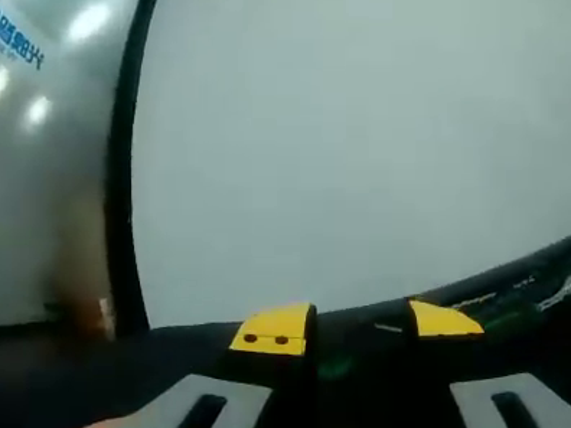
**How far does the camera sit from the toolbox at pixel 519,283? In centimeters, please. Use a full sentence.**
From the viewpoint of this photo, the toolbox at pixel 519,283 is 28.7 cm away.

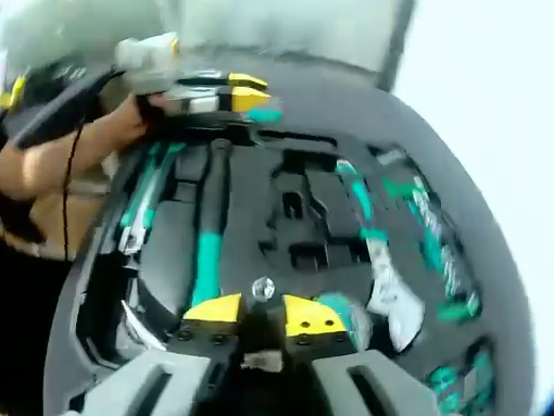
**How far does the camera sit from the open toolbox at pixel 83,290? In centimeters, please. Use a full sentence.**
From the viewpoint of this photo, the open toolbox at pixel 83,290 is 10.9 cm away.

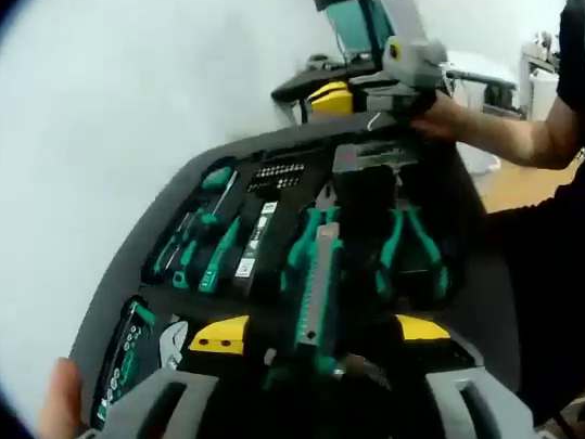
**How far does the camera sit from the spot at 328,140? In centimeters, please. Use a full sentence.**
From the viewpoint of this photo, the spot at 328,140 is 35.0 cm away.

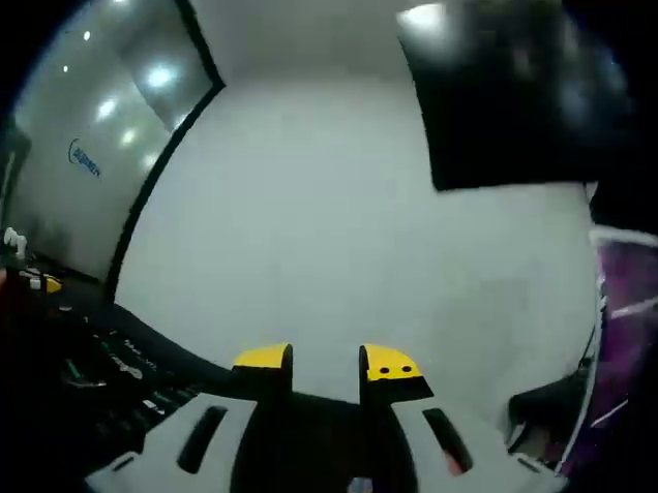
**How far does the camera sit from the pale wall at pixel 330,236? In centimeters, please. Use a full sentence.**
From the viewpoint of this photo, the pale wall at pixel 330,236 is 76.4 cm away.

